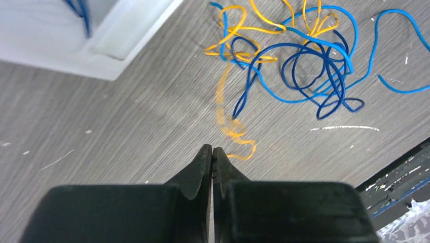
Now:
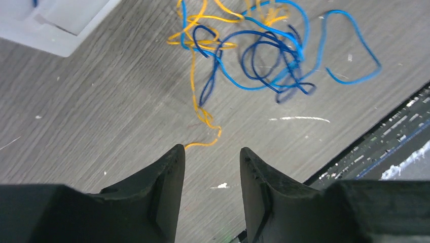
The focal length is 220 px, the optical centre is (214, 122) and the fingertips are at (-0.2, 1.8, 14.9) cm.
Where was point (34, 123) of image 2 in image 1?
[85, 137]
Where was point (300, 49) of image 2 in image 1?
[347, 57]
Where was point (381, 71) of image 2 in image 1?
out of view
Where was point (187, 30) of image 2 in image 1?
[226, 42]
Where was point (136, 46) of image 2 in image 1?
[176, 62]
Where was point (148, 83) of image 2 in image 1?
[187, 97]
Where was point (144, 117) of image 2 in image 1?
[183, 129]
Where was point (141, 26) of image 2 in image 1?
[181, 43]
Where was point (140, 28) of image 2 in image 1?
[180, 45]
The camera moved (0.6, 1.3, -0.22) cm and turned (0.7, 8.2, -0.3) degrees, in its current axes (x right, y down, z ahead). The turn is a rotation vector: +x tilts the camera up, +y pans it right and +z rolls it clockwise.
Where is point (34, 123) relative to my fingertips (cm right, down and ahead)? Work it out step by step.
Same point in image 1: (85, 137)
Lens distortion: small
Without the rotation = (85, 137) rotated by (-0.7, -8.2, 0.3) degrees = (38, 141)
Shift in y = 141 − 123 = 18 px
Pixels from centre = 141 − 122 = 19 px
Depth = (focal length × move down − pixels from centre × move ahead) / shift = (220 × 1.3 − 19 × (-0.22)) / 18 = (286 − (-4.18)) / 18 = 290.18 / 18 = 16.1 cm
Right of the camera ≈ -13.4 cm
Down from the camera ≈ 0.1 cm
Offset = (right, down, depth) − fingertips = (-13.4, 0.1, 16.1) − (-0.2, 1.8, 14.9) = (-13.2, -1.7, 1.2) cm
Is that point where the fingertips would close? no
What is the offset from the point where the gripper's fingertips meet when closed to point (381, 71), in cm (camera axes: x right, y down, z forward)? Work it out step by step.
Same point in image 1: out of view, so can't triangulate
Estimated depth ≈ 23.5 cm
Right of the camera ≈ 18.1 cm
Down from the camera ≈ -5.6 cm
Offset = (right, down, depth) − fingertips = (18.1, -5.6, 23.5) − (-0.2, 1.8, 14.9) = (18.3, -7.4, 8.6) cm
Is that point where the fingertips would close? no
